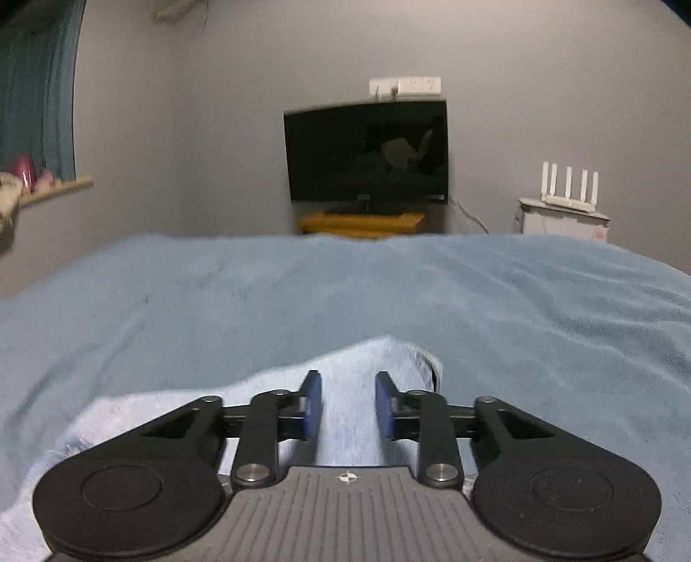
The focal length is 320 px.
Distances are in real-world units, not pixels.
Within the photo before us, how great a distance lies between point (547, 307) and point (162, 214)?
7.232ft

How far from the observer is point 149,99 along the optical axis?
149.1 centimetres

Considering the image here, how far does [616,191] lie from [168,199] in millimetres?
2625

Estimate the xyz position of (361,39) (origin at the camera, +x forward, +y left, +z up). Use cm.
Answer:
(123.9, -4.4, 134.1)

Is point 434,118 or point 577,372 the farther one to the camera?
point 434,118

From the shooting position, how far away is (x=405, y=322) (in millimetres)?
368

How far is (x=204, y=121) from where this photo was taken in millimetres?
1675

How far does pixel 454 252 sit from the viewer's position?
0.56m

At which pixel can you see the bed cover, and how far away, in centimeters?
[389,285], 45.3 centimeters

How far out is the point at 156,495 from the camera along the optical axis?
0.04 meters

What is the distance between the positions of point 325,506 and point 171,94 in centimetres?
250.2

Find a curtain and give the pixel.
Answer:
(39,95)

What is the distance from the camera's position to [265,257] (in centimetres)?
56.4

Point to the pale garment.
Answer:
(346, 368)

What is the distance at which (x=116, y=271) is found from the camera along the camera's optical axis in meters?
0.57

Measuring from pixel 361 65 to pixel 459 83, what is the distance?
0.49 metres

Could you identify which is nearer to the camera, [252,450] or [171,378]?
[252,450]

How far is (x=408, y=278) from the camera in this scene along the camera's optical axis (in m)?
0.47

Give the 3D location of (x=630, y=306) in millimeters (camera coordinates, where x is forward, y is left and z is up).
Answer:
(354, -422, -5)

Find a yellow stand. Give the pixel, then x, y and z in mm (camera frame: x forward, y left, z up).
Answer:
[363, 223], at (1429, -47, 361)

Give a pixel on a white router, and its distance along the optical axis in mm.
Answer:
(569, 204), 1186 mm

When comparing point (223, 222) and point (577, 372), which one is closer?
point (577, 372)

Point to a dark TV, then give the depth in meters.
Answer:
(367, 151), 1.364 meters
